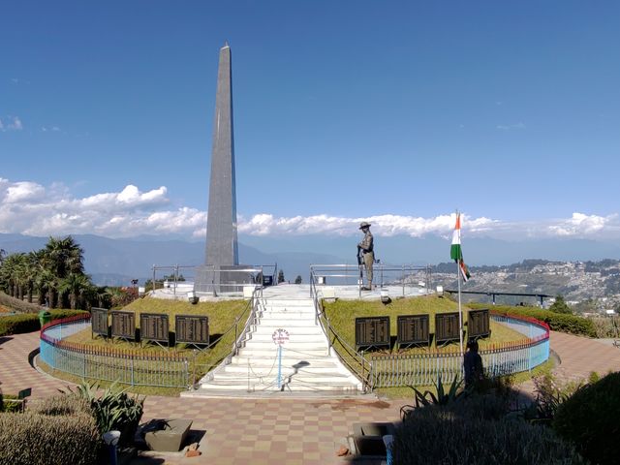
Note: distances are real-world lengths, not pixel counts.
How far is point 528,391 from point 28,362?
708 inches

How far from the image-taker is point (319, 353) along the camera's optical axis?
54.3 ft

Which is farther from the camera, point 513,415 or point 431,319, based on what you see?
point 431,319

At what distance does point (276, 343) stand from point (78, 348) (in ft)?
21.2

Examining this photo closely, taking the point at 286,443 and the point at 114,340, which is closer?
the point at 286,443

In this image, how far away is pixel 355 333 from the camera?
55.4 ft

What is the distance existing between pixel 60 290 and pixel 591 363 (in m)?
33.2

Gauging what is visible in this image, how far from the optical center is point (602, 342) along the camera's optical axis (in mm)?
24698

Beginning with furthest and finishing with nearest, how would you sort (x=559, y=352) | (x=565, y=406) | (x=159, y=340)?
(x=559, y=352) → (x=159, y=340) → (x=565, y=406)

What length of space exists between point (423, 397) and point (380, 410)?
4.72 meters

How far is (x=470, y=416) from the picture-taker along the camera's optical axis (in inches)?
258

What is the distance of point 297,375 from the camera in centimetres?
1503

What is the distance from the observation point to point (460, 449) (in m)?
5.03

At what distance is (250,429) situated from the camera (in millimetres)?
10976

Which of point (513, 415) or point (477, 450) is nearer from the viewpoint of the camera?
point (477, 450)

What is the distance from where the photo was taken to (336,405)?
1301 cm

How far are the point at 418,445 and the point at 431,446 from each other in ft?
0.52

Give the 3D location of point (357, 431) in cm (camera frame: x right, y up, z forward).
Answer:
(95, -396, 993)

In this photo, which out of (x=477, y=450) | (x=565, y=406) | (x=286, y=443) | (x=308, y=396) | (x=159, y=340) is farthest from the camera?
(x=159, y=340)

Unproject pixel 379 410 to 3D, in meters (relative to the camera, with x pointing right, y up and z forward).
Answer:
(1.76, -4.54, 12.75)

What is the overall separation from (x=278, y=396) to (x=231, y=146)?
1320cm

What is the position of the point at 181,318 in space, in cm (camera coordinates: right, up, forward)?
(-445, -297, 1706)

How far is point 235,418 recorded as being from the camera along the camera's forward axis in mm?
11852
